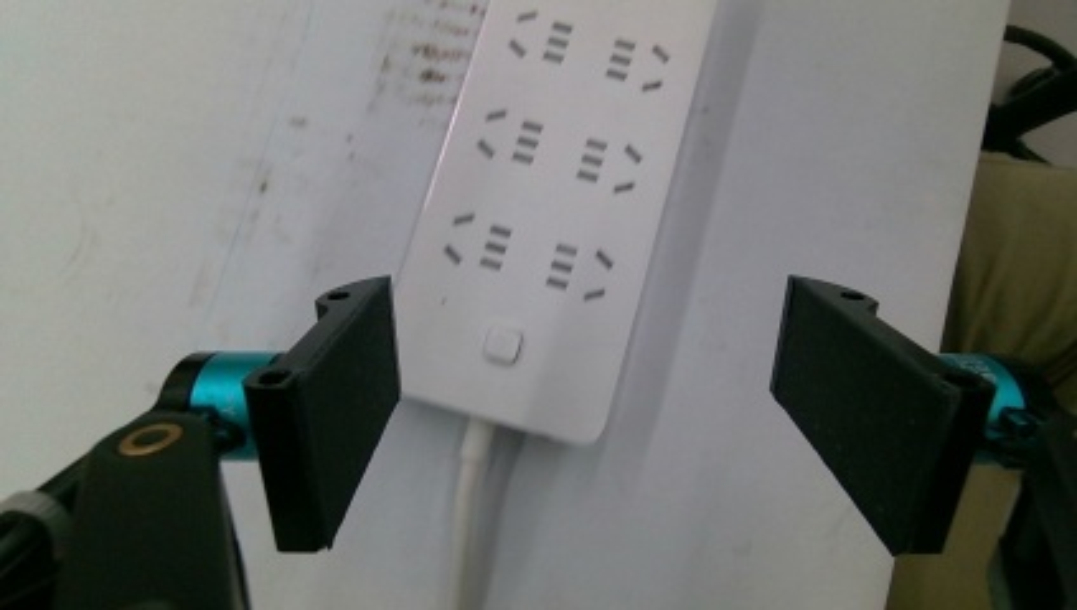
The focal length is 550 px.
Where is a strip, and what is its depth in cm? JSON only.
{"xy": [560, 191], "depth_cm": 20.6}
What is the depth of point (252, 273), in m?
0.230
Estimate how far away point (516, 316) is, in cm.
20.1
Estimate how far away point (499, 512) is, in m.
0.221
